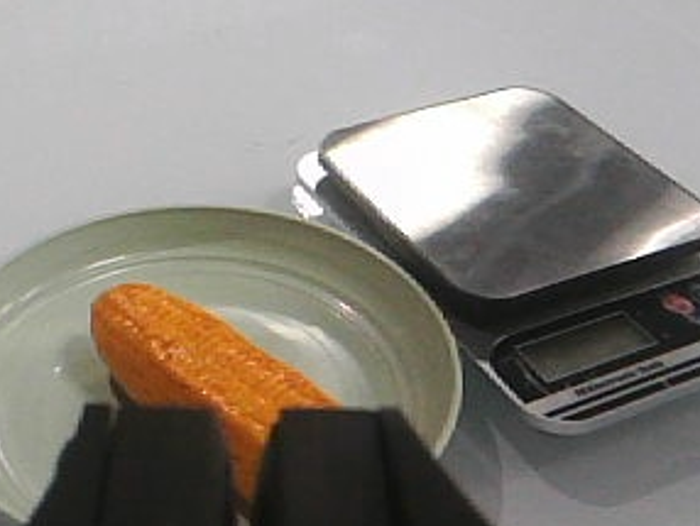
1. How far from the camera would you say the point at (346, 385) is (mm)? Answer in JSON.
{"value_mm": 475}
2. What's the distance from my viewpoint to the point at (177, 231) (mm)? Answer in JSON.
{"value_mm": 525}
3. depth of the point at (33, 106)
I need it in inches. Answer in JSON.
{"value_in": 25.5}
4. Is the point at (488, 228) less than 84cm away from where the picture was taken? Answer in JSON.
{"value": true}
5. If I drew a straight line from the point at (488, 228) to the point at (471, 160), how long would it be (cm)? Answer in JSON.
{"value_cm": 5.3}
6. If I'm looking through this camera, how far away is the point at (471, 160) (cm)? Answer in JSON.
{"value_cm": 55.8}
